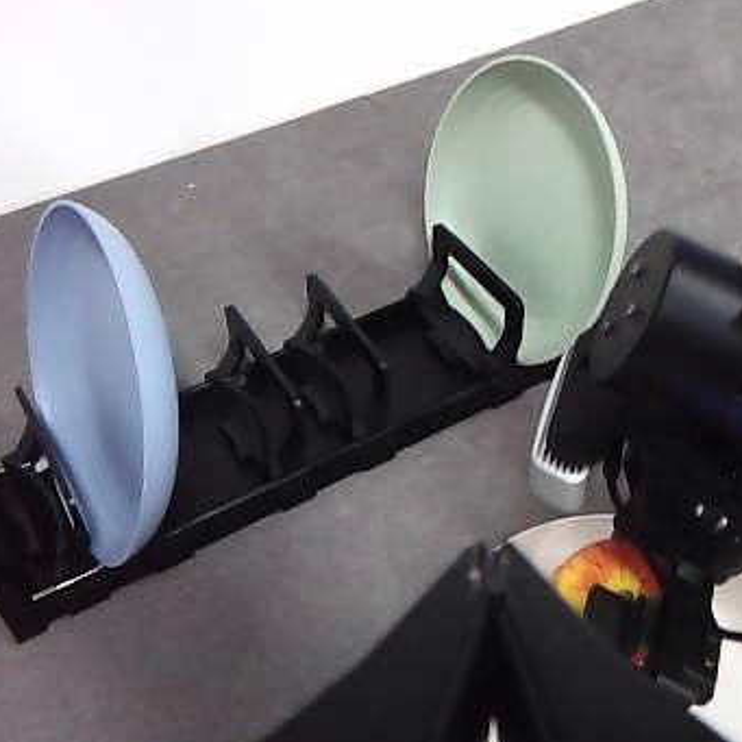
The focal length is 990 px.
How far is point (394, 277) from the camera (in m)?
0.759
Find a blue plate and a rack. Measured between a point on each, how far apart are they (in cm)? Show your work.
Blue plate: at (99, 340), depth: about 57.2 cm
Rack: at (292, 418), depth: about 58.0 cm
Gap across the image: about 11.9 cm
Depth gap = 58.0 - 57.2 = 0.8 cm
Total distance = sqrt(gap across the image^2 + depth gap^2) = sqrt(11.9^2 + 0.8^2) = 11.9 cm
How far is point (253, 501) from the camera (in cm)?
58.9
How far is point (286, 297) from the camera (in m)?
0.744
